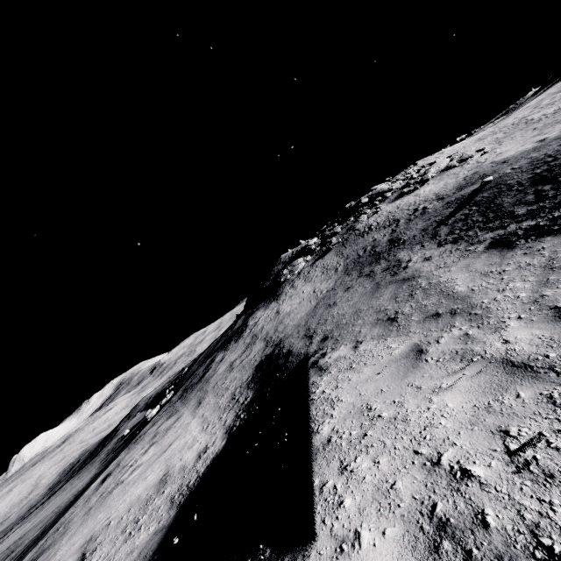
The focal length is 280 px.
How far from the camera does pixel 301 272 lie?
73.5ft

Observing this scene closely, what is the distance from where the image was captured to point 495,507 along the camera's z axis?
181 centimetres

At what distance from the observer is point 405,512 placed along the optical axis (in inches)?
81.6

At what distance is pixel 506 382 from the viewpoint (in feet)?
9.37

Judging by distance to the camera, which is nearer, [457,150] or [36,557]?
[36,557]

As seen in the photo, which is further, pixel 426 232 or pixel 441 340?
pixel 426 232

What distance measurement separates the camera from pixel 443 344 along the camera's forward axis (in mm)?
4422

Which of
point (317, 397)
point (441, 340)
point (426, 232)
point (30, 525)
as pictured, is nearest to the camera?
point (441, 340)

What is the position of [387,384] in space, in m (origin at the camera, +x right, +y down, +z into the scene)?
(1.57, 1.52, 4.10)

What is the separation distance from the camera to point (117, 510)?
25.2 ft

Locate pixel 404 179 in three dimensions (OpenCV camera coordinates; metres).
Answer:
(10.88, -8.88, 24.59)

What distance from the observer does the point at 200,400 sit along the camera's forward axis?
41.0 ft

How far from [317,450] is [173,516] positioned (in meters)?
5.49

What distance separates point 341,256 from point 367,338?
1234 centimetres

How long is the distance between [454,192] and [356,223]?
8.30 m

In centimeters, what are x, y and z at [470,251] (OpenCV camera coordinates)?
(500, -77, 739)

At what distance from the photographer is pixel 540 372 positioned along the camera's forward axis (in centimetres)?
277

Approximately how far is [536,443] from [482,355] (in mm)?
1585

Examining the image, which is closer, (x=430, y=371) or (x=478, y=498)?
(x=478, y=498)

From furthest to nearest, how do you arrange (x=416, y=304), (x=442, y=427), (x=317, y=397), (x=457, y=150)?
(x=457, y=150) → (x=416, y=304) → (x=317, y=397) → (x=442, y=427)

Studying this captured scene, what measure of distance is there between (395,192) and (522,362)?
2284cm

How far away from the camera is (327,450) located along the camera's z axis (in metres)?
3.29

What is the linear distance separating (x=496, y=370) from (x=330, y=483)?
219 cm
